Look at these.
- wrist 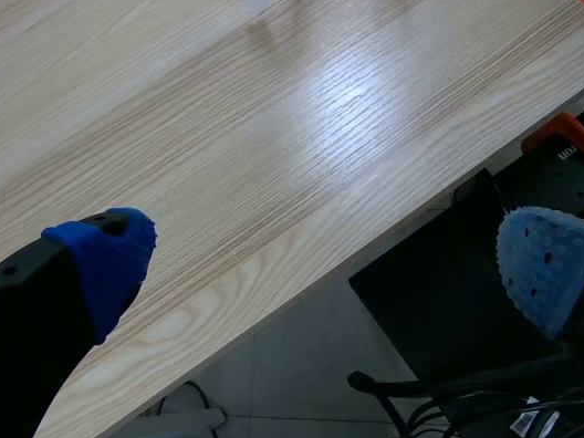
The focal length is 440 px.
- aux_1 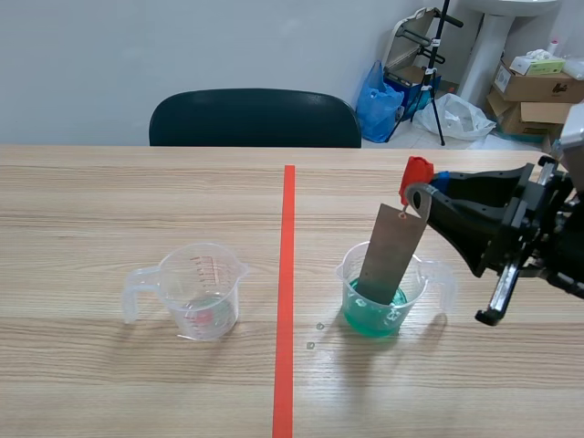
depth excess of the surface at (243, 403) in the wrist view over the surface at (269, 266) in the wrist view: 66.6 centimetres
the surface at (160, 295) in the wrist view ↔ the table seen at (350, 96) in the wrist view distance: 18.0 centimetres
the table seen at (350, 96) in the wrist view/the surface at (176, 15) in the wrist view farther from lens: The surface at (176, 15) in the wrist view
